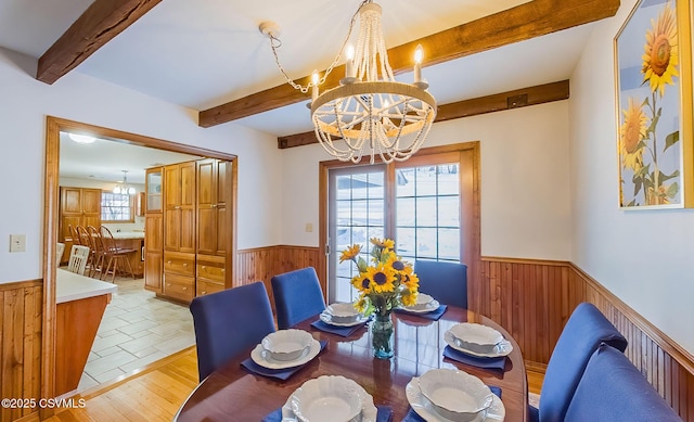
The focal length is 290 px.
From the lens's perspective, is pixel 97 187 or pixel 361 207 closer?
pixel 361 207

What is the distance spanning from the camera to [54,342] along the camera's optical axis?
195cm

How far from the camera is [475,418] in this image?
0.80 m

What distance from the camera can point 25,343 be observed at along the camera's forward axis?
72.1 inches

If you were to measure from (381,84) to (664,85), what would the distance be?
927 millimetres

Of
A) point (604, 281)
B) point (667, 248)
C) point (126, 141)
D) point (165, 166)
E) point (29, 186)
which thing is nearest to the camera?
point (667, 248)

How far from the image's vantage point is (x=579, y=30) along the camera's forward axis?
1.64 meters

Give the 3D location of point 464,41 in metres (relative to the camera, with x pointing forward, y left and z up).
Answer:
(1.54, -0.63, 0.91)

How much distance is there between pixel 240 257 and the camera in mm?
3270

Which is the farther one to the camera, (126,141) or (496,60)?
(126,141)

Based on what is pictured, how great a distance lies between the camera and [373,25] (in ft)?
4.16

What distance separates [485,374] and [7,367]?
271 centimetres

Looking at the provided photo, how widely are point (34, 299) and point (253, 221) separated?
1.88m

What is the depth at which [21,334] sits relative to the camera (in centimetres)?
181

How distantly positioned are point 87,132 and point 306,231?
222 cm

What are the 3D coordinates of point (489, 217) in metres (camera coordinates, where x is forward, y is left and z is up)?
(2.54, -1.26, -0.06)

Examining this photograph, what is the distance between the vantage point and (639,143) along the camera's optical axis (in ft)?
3.67

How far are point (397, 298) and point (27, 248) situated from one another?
2.36 m

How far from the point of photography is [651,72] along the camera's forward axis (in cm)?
103

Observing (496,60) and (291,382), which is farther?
(496,60)

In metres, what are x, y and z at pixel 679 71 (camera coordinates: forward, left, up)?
(0.86, -1.00, 0.42)

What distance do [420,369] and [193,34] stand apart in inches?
82.3

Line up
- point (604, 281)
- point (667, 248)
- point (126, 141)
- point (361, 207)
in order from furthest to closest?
point (361, 207) → point (126, 141) → point (604, 281) → point (667, 248)
